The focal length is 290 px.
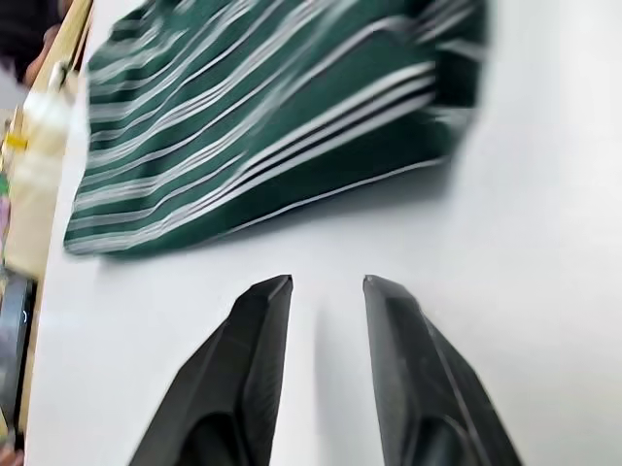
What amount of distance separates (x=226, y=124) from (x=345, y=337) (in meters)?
0.14

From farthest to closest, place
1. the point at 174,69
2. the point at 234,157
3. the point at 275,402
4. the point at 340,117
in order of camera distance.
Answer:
1. the point at 174,69
2. the point at 234,157
3. the point at 340,117
4. the point at 275,402

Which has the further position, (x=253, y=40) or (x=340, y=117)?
(x=253, y=40)

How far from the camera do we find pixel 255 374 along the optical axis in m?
0.06

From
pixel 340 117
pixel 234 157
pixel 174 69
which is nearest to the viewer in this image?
pixel 340 117

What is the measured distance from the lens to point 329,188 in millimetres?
115

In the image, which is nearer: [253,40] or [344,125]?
[344,125]

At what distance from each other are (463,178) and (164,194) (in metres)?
0.19

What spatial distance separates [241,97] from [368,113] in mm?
101

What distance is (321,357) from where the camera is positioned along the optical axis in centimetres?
11.1

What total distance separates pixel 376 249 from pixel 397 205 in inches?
0.67

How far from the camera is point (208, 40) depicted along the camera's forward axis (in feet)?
0.65

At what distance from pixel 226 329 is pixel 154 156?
8.10 inches

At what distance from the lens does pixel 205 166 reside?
0.18 m

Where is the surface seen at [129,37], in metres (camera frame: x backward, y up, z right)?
(-0.298, 0.219, -0.191)

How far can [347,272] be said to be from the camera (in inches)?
4.42

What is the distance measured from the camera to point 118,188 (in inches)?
9.48

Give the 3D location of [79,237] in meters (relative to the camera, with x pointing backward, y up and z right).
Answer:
(-0.261, 0.013, -0.211)

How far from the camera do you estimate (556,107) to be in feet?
0.28

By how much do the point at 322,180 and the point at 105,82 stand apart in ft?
1.01

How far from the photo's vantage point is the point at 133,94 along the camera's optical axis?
0.27m

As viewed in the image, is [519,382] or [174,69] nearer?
[519,382]

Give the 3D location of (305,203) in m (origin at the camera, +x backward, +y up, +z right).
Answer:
(-0.130, 0.022, -0.005)
